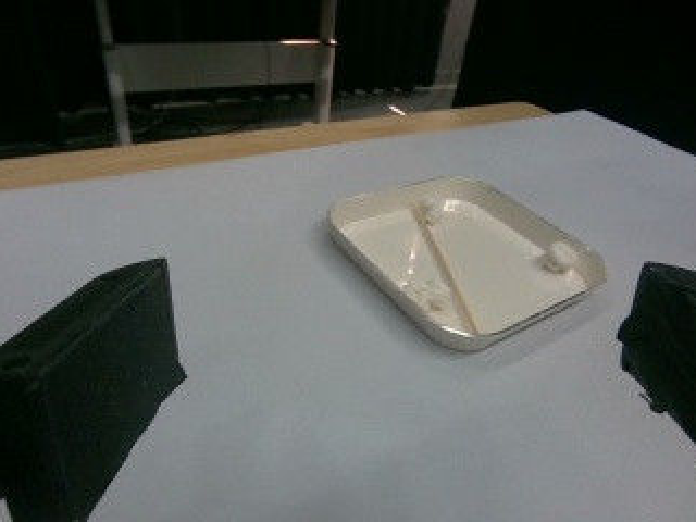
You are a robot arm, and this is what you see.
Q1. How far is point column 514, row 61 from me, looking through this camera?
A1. Close to 103.3 centimeters.

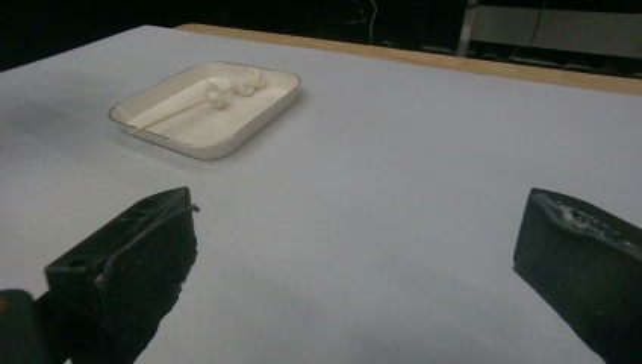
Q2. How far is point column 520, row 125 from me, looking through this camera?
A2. Close to 28.9 centimeters.

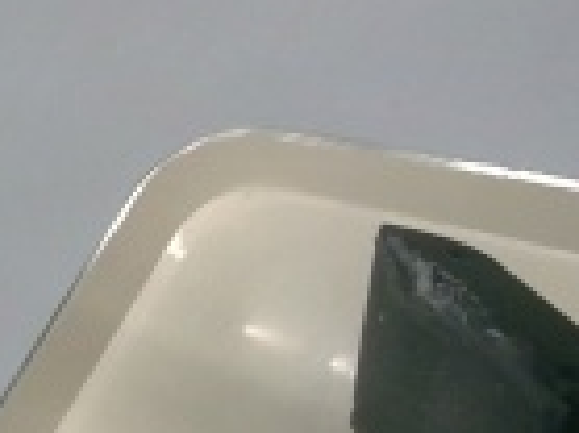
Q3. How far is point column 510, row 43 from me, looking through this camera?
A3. Close to 27.2 centimeters.

